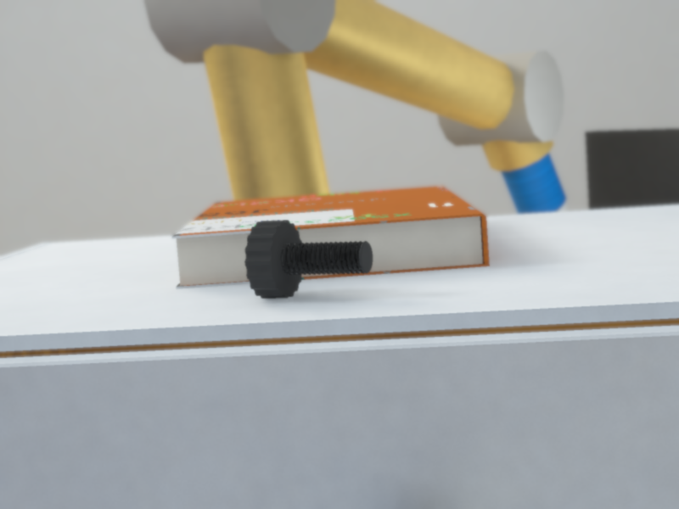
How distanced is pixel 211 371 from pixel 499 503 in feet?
0.329

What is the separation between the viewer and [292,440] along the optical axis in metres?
0.386

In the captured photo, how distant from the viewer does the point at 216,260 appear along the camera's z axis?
1.605ft

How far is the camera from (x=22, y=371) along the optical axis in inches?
15.50

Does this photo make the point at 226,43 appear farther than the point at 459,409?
Yes

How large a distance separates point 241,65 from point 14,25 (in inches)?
156.40

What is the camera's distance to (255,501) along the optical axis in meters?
0.390

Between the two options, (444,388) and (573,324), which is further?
(573,324)

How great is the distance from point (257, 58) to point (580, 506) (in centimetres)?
58.0

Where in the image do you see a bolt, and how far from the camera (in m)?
(293, 258), 0.436 m

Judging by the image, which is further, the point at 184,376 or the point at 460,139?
the point at 460,139

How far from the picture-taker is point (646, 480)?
1.227 feet

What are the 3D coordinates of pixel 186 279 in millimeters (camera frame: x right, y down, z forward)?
(-62, 10, 490)

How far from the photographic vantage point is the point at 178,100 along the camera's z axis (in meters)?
4.474

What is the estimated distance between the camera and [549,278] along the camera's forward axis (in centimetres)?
44.4

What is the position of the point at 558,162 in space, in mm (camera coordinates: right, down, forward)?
(746, -314, 4121)

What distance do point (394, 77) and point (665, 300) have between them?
2.363ft

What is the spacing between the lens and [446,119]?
1.328 meters
